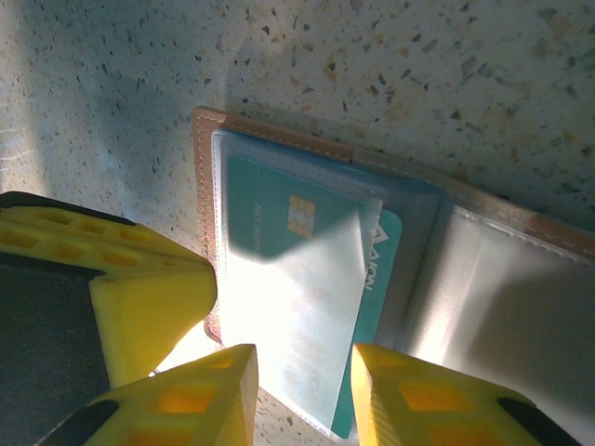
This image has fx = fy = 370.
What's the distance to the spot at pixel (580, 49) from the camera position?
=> 2.4 inches.
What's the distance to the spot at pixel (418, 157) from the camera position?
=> 3.4 inches.
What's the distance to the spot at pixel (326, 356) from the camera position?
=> 4.3 inches.
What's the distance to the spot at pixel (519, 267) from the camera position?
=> 2.8 inches.
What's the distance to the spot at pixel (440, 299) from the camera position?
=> 3.3 inches.
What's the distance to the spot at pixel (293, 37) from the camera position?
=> 3.7 inches.
